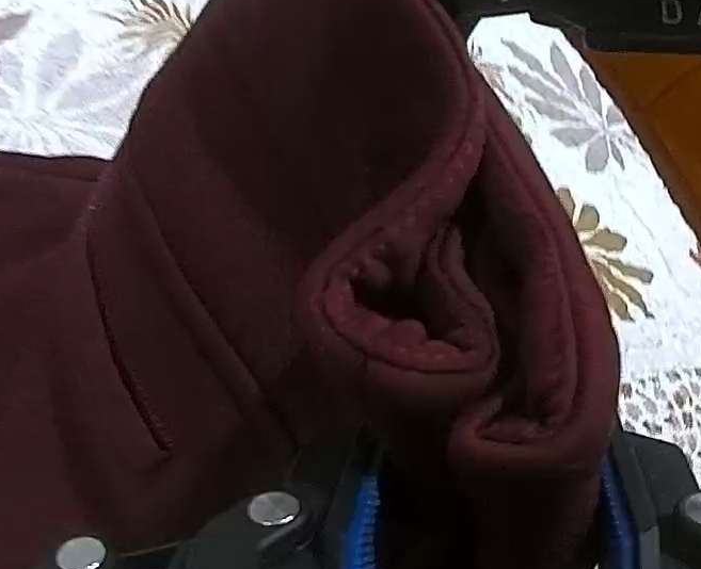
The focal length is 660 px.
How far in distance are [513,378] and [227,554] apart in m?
0.044

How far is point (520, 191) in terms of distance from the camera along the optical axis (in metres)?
0.099

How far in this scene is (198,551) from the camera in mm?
76

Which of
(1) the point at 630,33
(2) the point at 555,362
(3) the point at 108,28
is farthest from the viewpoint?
(3) the point at 108,28

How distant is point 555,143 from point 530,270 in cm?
52.4

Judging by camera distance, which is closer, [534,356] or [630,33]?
[534,356]

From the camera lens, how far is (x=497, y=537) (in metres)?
0.090

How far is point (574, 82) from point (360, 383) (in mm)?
655

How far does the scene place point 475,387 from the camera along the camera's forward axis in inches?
3.42

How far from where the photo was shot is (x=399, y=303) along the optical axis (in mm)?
101

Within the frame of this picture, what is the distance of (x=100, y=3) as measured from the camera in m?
0.436

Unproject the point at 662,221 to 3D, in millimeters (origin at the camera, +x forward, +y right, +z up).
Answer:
(581, 300, 59)

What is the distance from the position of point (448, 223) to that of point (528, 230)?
0.014 meters

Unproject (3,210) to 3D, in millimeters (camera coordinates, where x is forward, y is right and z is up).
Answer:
(304, -182, 33)

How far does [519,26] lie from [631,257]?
12.30 inches

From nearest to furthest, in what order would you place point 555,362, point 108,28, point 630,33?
point 555,362, point 630,33, point 108,28

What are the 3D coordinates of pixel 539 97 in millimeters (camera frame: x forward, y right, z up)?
(603, 182, 183)

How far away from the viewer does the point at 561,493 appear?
0.265 feet

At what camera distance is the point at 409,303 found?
0.331 ft

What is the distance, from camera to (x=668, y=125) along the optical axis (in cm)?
164.2

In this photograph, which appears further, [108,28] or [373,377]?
[108,28]

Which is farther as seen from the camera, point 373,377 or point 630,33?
point 630,33
